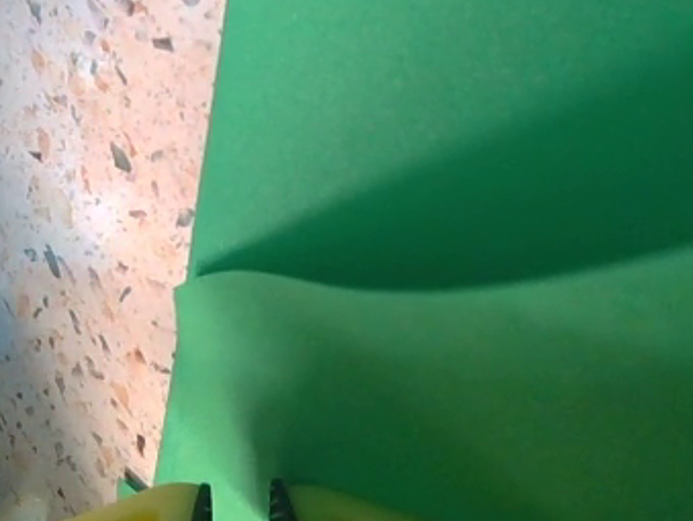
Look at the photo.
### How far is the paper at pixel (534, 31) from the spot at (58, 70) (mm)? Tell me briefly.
~65 mm

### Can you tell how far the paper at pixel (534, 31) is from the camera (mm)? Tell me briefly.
59 mm, roughly.

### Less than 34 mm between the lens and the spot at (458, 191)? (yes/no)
no

